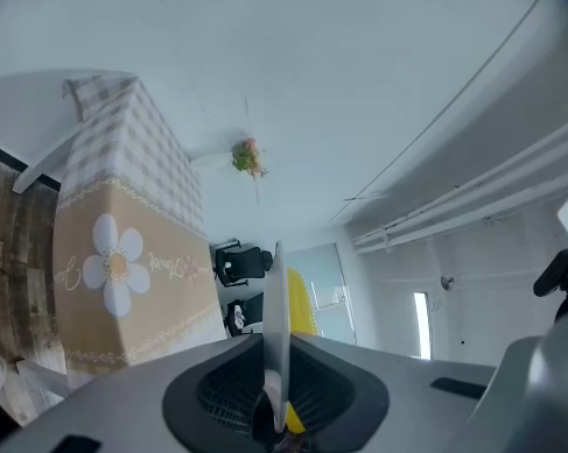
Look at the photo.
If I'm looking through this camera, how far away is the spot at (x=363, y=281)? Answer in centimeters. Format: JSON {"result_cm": 311}
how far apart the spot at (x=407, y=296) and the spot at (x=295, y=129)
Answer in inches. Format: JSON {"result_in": 136}
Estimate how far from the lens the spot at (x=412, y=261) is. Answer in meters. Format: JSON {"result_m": 2.71}
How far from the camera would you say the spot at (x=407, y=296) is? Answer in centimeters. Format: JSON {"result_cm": 279}
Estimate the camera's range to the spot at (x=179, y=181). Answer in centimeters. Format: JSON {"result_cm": 60}
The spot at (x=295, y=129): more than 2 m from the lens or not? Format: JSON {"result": false}
